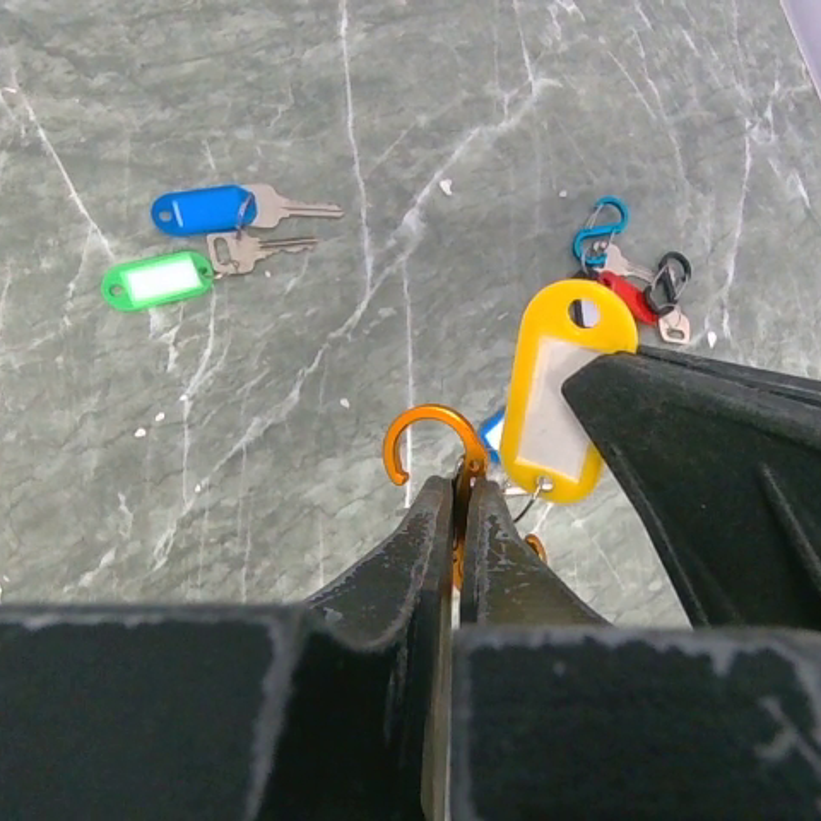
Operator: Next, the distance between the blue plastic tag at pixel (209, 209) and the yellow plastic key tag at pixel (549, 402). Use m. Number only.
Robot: 0.262
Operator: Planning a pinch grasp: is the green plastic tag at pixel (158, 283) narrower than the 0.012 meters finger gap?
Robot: no
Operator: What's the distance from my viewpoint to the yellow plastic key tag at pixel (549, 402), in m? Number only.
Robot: 0.133
